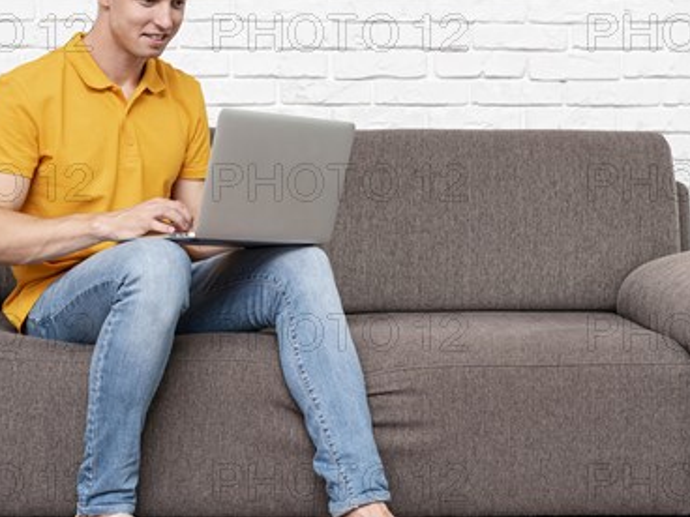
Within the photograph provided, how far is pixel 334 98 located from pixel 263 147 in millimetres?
1291

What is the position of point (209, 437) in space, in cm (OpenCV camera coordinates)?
(-24, 32, 264)

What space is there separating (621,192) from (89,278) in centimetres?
132

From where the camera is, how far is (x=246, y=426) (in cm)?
264

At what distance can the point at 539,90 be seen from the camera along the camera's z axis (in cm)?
371

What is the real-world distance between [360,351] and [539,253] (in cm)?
70

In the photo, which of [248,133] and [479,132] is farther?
[479,132]

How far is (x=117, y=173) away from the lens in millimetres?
2739

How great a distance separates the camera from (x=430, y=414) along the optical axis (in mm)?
2638

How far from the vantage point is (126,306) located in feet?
8.17

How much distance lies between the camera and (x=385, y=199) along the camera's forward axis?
10.7 ft

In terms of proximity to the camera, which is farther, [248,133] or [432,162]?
[432,162]

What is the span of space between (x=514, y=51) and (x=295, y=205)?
134 centimetres

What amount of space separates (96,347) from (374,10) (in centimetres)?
149

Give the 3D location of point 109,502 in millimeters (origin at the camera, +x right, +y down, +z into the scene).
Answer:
(-399, 415, 2497)

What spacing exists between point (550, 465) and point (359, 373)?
16.0 inches

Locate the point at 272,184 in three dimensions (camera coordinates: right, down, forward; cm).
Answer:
(-12, -13, 247)

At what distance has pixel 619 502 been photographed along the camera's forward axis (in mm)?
2672

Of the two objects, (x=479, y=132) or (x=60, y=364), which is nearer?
(x=60, y=364)

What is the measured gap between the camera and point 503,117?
371 centimetres

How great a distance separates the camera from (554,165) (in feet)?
10.8
